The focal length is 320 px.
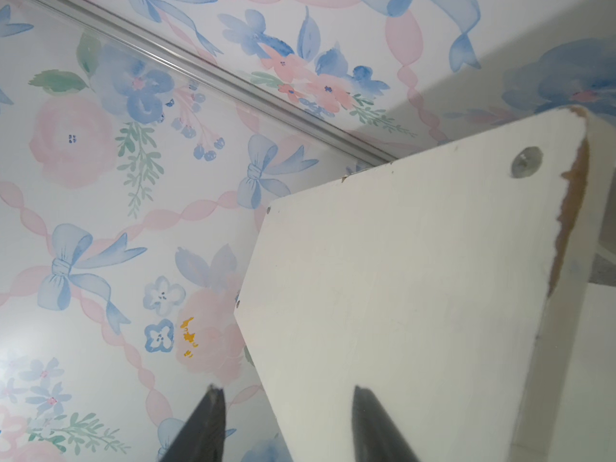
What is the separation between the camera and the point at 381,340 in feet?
0.56

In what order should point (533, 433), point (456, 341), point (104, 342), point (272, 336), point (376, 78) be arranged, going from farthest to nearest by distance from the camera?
1. point (104, 342)
2. point (376, 78)
3. point (272, 336)
4. point (456, 341)
5. point (533, 433)

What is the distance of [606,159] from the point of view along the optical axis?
112 millimetres

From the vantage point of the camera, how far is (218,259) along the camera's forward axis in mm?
639

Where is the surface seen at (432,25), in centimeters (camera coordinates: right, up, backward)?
(12.4, 19.6, -33.2)

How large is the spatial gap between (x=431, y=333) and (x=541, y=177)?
0.07 metres

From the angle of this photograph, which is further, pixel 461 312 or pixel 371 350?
pixel 371 350

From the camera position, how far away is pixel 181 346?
2.048 ft

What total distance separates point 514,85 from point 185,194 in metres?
0.53

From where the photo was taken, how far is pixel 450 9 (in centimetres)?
30.7

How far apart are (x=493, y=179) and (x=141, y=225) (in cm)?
59.6

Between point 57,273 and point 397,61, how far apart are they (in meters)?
0.63

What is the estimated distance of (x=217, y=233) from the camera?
637mm

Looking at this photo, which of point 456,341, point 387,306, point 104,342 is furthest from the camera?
point 104,342

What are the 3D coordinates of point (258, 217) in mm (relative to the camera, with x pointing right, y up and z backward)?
(-107, 26, -664)

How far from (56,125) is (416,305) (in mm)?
655

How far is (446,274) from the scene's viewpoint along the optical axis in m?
0.15

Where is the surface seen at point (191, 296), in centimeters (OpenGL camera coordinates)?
(-23.2, -12.0, -62.5)

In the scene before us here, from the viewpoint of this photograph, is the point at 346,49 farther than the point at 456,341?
Yes

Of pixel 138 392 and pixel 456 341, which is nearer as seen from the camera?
pixel 456 341

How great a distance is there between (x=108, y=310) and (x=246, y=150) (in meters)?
0.38

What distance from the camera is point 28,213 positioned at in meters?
0.53

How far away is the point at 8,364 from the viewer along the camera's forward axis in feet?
1.74
